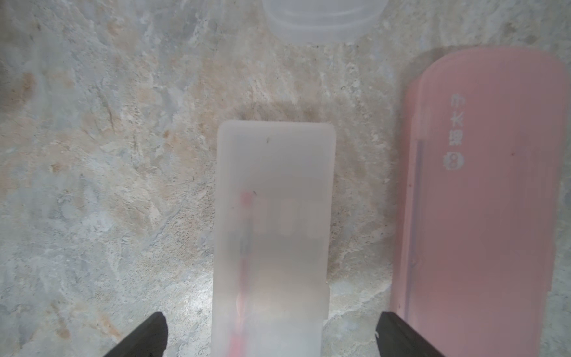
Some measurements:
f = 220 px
Let me know whether pixel (457,113) is farther from the camera than 0.3 metres. Return JSON.
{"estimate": false}
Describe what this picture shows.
A frosted, see-through case with something reddish inside lies beside a pink plastic case on a mottled grey and brown stone-like surface, with part of another translucent item at the top edge and dark gripper tips at the bottom.
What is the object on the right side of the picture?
It is a pink plastic case with rounded corners and some white markings on it.
If you stretched a string from the pink case at (482,209) straight to pixel (513,175), how long would it be in meters? Return JSON.
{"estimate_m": 0.025}
How far does pixel (174,146) lie from the point of view of this shot in meters? Return JSON.
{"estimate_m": 0.153}
Is it the case that pixel (41,151) is closer to the camera than the pink case at (482,209)? Return JSON.
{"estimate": false}
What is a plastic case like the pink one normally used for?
It is normally used for storing and carrying small items.
